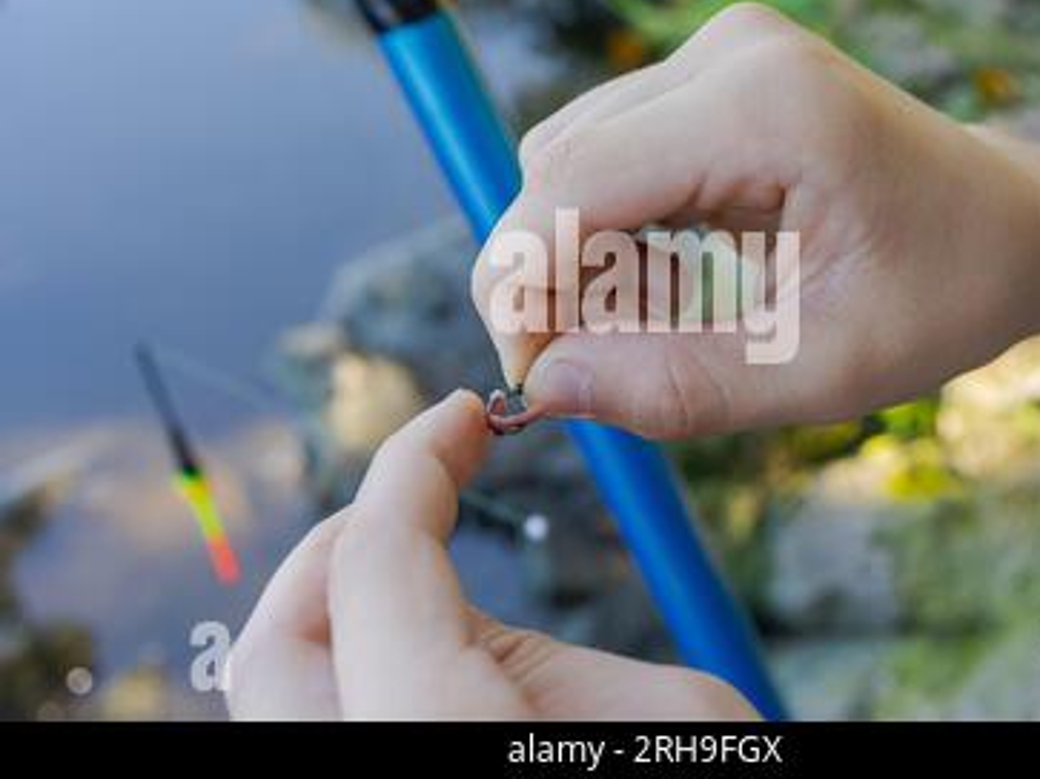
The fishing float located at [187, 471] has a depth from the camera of 24 inches.
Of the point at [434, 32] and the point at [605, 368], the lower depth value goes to the point at [605, 368].
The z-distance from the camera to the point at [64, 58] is 23 inches.
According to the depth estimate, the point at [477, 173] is 21 inches from the camera.
